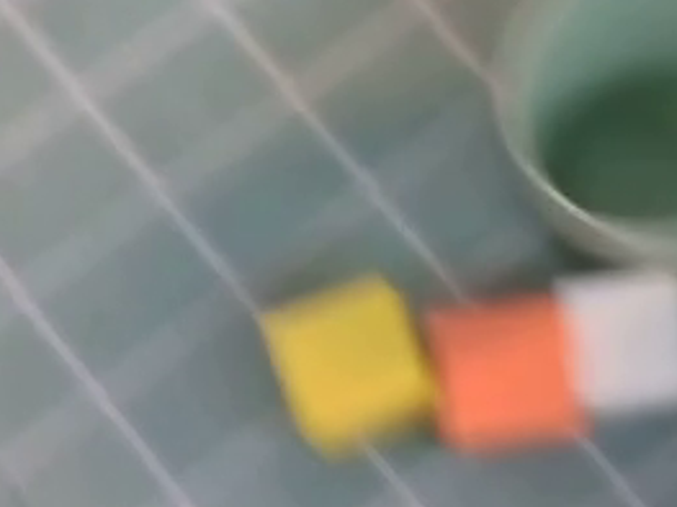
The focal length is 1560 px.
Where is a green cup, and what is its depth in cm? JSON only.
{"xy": [657, 75], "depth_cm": 46.0}
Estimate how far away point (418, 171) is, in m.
0.48
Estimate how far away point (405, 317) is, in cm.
45.8
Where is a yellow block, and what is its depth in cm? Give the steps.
Location: (348, 359)
Edge pixels: (324, 291), (375, 434)
Span in pixels = √((375 − 324)² + (434 − 291)²) = 152 px
Actual span ≈ 4.2 cm
Depth = focal length × actual span / span in pixels = 1560 × 4.2 / 152 = 43.1 cm
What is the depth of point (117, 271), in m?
0.47
